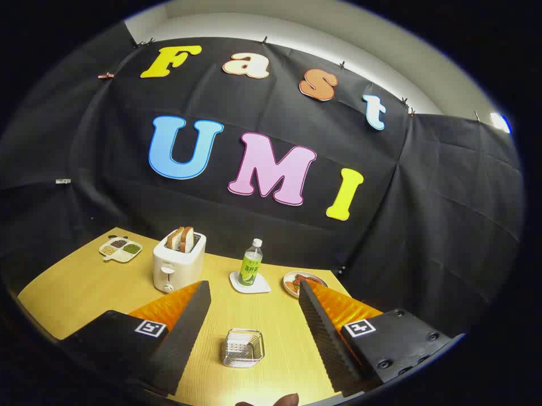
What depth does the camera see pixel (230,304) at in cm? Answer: 49.0 centimetres
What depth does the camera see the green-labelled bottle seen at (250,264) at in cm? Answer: 58.9 centimetres
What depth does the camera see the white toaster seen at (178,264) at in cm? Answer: 42.3 centimetres
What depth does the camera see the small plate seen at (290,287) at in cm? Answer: 64.8 centimetres
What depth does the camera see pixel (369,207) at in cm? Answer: 98.8 centimetres
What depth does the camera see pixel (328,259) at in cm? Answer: 101.1 centimetres
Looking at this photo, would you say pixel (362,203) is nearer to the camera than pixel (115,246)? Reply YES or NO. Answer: NO
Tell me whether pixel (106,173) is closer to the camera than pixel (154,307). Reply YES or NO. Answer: NO
